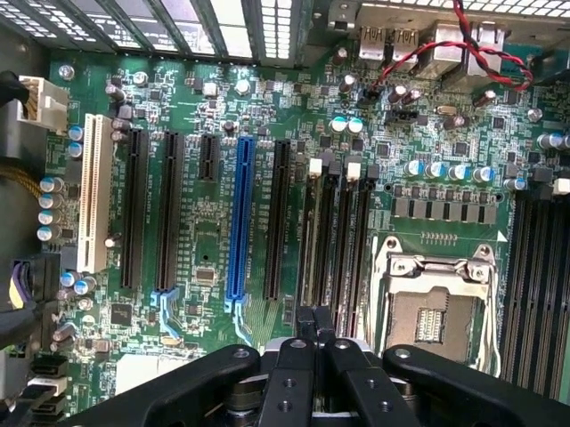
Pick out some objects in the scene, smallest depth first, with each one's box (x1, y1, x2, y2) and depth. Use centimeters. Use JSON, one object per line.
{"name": "white expansion slot", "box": [77, 114, 113, 273], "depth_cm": 18.4}
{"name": "black memory slot", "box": [155, 132, 184, 292], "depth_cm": 18.9}
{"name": "black memory slot", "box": [347, 177, 376, 337], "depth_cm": 19.2}
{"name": "black memory slot", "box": [121, 129, 150, 289], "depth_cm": 19.4}
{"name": "black memory slot", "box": [297, 176, 322, 306], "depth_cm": 19.4}
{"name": "blue expansion slot", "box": [224, 137, 256, 312], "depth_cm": 19.4}
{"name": "black memory slot", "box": [264, 140, 291, 300], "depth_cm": 19.5}
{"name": "black memory slot", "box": [312, 162, 341, 305], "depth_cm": 20.0}
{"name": "black memory slot", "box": [330, 181, 354, 334], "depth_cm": 20.0}
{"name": "green motherboard", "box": [50, 52, 569, 414], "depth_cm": 20.3}

